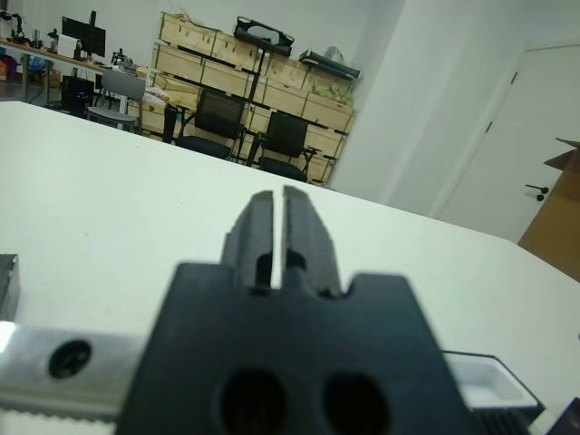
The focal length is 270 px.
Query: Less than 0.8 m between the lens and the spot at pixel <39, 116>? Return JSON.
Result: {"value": true}
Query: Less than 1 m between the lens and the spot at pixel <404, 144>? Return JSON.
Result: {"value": false}
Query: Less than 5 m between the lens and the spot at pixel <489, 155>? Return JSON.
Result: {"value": true}
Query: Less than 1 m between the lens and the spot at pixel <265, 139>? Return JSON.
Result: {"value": false}
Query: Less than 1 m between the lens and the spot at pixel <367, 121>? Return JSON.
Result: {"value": false}
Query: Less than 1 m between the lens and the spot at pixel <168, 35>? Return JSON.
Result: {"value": false}
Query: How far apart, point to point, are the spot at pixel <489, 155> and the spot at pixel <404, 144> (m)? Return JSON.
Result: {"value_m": 0.7}
